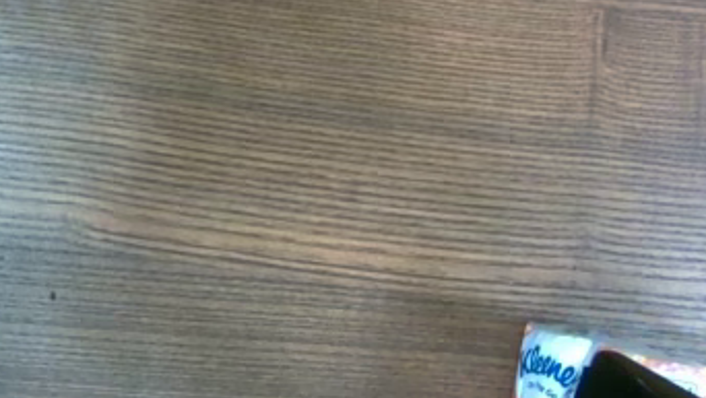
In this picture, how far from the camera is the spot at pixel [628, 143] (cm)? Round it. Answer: 23
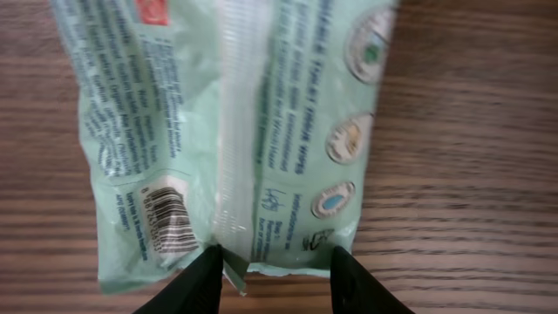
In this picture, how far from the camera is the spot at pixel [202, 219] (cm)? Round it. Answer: 10
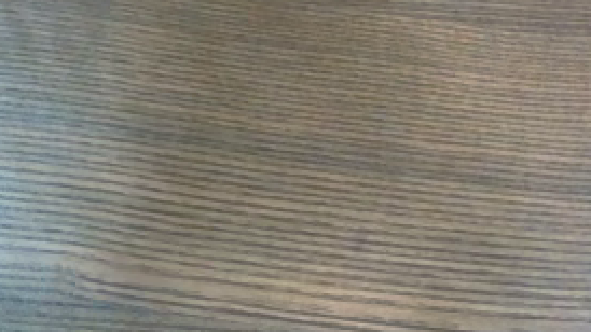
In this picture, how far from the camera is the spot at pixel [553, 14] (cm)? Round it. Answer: 23
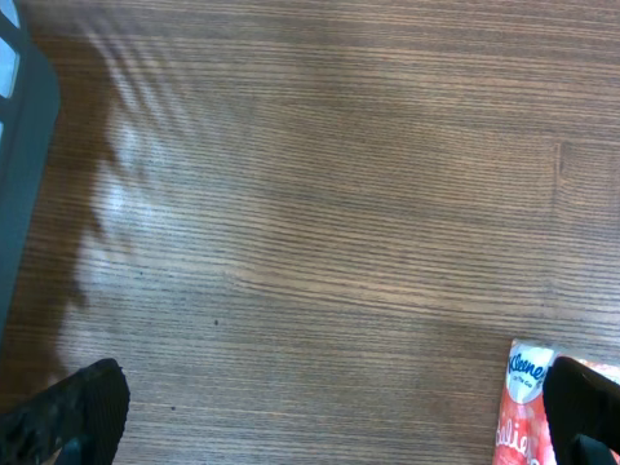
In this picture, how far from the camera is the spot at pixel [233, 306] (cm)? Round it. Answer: 21
